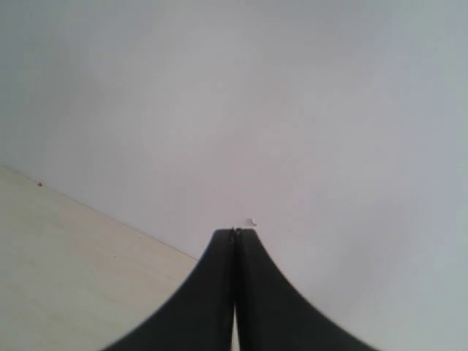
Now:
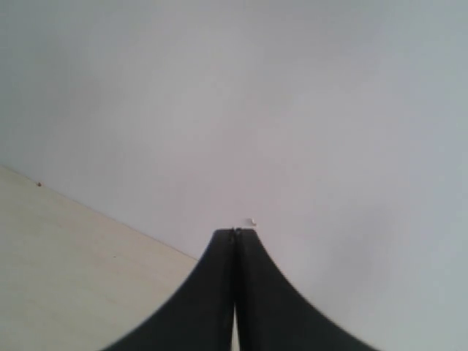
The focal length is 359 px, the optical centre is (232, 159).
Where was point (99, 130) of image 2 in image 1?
[99, 130]
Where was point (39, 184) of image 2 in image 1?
[40, 184]
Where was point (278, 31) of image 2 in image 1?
[278, 31]
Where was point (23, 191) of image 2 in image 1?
[23, 191]
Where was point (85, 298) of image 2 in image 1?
[86, 298]
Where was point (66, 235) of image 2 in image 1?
[66, 235]
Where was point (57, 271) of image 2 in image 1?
[57, 271]
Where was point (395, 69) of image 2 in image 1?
[396, 69]
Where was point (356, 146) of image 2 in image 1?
[357, 146]
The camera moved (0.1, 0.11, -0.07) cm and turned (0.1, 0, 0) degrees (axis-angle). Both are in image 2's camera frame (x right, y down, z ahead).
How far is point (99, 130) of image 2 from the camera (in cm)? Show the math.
Same point in image 1: (99, 130)
Lens distortion: small
Without the rotation = (99, 130) rotated by (-0.1, 0, 0) degrees = (99, 131)
Shift in y = 131 - 130 = 1 px, too small to triangulate
Depth ~ 64.5 cm
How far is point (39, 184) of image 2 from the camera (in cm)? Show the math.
Same point in image 1: (40, 184)
Lens distortion: small
Without the rotation = (40, 184) rotated by (-0.1, 0, 0) degrees = (40, 185)
Shift in x = 40 - 39 = 1 px, too small to triangulate
Depth ~ 68.7 cm
